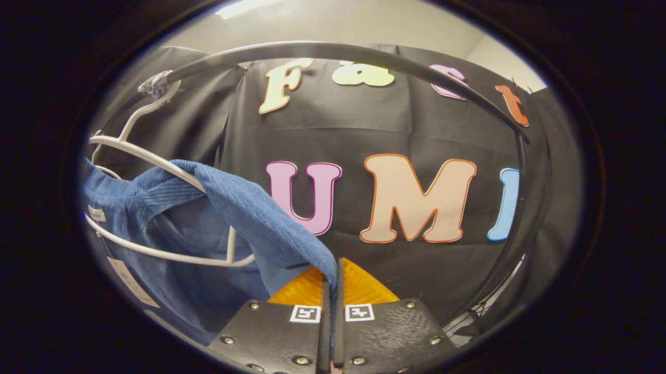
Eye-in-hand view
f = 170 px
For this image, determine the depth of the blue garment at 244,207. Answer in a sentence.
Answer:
I'd say 100 mm.
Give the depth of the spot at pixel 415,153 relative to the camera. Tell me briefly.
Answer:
Looks like 427 mm.
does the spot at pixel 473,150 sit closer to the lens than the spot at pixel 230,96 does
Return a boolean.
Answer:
True
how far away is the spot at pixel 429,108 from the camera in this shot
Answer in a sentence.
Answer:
The spot at pixel 429,108 sits about 430 mm away.
